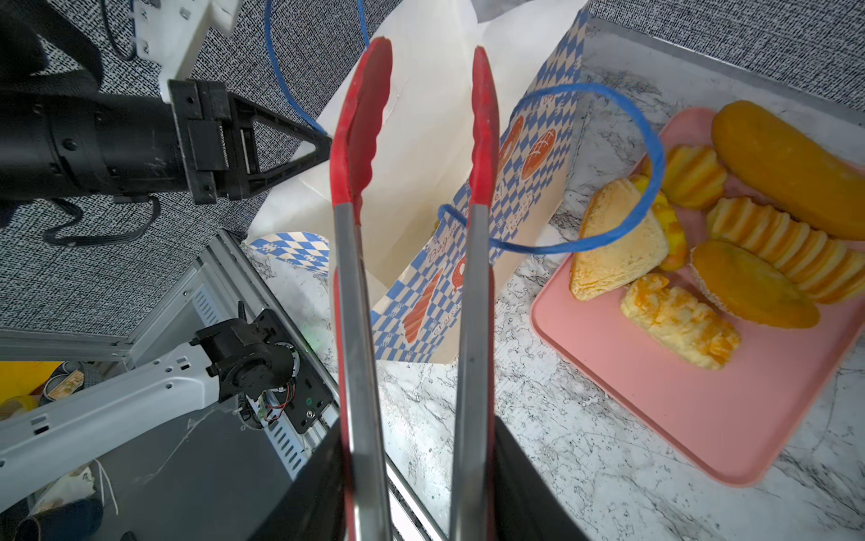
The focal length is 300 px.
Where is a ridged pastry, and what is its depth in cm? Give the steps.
Location: (677, 320)
Edges: (664, 345), (696, 298)
Size in pixels = √((696 − 664)² + (345 − 298)²) = 57 px
True size ≈ 6.0 cm
Distance = focal length × true size ÷ size in pixels = 300 × 6.0 ÷ 57 = 31.6 cm
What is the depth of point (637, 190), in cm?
36.7
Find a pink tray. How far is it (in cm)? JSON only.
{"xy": [728, 415], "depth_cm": 33.4}
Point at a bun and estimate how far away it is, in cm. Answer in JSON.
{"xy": [605, 267], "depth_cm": 37.3}
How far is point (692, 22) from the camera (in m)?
0.46
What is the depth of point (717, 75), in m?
0.45
